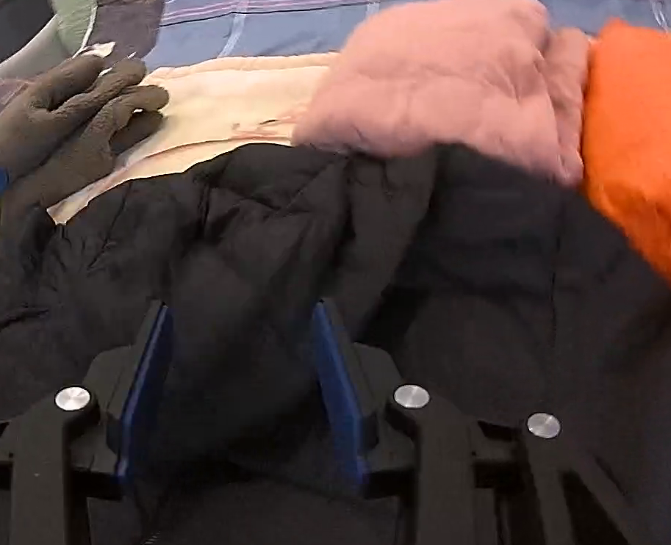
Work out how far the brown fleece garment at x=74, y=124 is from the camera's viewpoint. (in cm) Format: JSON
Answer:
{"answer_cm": 44.2}
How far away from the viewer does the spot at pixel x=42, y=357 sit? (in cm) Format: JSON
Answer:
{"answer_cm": 29.2}
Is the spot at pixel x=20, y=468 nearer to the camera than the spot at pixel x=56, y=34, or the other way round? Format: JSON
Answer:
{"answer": "spot at pixel x=20, y=468"}
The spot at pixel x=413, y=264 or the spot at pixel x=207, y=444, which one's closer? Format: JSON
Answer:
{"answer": "spot at pixel x=207, y=444"}
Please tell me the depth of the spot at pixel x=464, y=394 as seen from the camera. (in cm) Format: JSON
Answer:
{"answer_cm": 21.9}
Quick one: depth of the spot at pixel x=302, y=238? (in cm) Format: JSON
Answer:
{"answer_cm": 24.2}
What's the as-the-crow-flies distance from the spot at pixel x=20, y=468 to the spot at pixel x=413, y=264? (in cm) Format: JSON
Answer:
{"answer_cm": 23.6}
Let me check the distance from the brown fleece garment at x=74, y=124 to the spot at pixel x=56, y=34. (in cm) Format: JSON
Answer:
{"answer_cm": 121.1}
